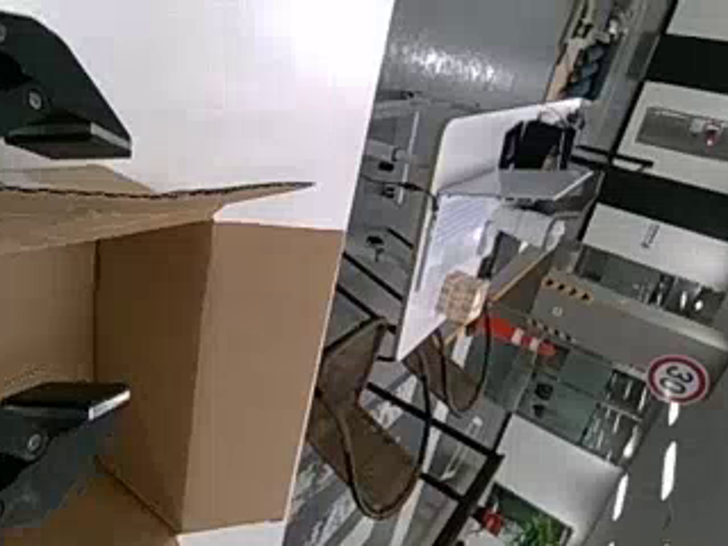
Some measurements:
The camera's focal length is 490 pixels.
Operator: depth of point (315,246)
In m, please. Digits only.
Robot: 0.263
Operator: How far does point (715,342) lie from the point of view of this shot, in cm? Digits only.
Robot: 676.7
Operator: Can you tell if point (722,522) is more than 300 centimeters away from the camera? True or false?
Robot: True
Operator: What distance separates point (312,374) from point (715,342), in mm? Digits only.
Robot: 8063
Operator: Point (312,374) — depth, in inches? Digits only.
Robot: 11.8
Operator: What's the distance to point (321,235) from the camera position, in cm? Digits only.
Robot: 26.2
